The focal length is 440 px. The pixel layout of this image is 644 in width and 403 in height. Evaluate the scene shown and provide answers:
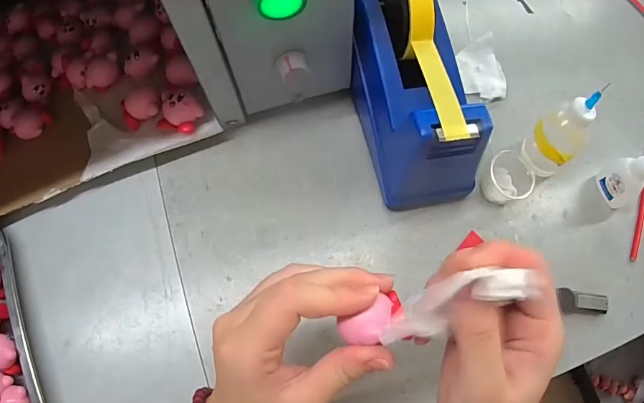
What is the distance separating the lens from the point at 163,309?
1.009 ft

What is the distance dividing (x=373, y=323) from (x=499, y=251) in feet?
0.220

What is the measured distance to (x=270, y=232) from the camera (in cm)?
32.9

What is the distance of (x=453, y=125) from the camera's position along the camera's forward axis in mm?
245

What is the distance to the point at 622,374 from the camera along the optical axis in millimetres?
950

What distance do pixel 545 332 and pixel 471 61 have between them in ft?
0.905

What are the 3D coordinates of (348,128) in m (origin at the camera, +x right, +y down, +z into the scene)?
(0.022, -0.060, 0.355)

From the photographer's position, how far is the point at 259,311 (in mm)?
189

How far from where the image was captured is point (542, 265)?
0.184 metres

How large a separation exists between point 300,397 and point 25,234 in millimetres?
294

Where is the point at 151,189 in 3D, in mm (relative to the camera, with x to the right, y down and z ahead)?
(-138, -13, 344)

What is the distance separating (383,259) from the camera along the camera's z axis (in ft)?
1.050

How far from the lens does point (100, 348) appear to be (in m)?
0.296

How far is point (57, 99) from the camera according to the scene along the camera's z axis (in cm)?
34.9

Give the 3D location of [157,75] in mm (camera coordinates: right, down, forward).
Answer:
(-133, -111, 344)

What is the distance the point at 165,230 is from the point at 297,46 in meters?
0.172

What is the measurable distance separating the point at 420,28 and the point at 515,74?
167 mm
